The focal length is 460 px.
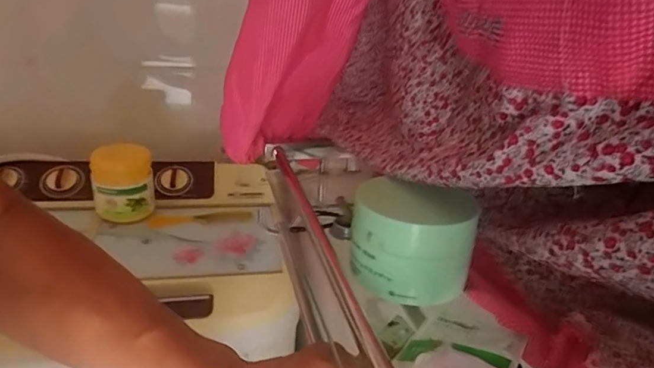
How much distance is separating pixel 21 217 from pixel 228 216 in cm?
62.0

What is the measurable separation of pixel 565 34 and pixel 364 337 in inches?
6.44

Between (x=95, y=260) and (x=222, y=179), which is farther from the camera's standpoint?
(x=222, y=179)

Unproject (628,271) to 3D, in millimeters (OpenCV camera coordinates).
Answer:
(117, 34, 179)

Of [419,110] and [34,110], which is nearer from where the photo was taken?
[419,110]

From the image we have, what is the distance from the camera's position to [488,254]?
343 mm

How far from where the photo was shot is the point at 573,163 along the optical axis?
0.642 ft

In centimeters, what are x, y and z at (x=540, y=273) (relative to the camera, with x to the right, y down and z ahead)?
(13.5, 5.7, 29.2)

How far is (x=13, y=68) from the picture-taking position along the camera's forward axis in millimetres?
1105

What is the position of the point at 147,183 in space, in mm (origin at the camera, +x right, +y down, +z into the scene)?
(-357, -1, 916)

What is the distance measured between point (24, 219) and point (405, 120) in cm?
30.4

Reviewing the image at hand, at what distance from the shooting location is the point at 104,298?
0.34 metres

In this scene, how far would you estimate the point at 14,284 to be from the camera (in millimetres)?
338

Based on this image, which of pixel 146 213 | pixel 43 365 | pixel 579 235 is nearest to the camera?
pixel 579 235

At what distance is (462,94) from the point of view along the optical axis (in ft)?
1.07

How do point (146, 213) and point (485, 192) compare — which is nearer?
point (485, 192)

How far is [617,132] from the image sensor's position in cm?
18.1

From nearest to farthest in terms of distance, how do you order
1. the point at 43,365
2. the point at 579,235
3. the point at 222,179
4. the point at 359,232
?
the point at 579,235 < the point at 359,232 < the point at 43,365 < the point at 222,179

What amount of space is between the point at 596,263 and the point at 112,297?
0.31 meters

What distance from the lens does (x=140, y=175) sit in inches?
35.51

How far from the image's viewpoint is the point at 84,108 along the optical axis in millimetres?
1182

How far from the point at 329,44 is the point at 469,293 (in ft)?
0.83

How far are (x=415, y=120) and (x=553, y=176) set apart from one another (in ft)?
0.51
